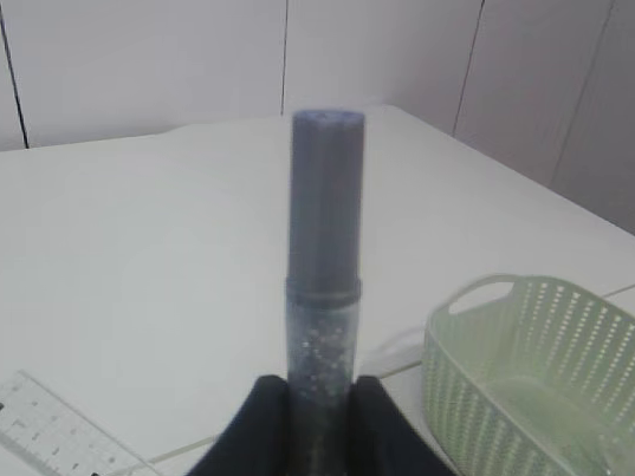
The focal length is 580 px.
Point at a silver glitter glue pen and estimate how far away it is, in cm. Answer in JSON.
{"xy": [326, 236], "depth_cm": 9.7}
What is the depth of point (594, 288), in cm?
62.0
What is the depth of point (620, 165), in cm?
125.9
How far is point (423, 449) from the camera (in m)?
0.089
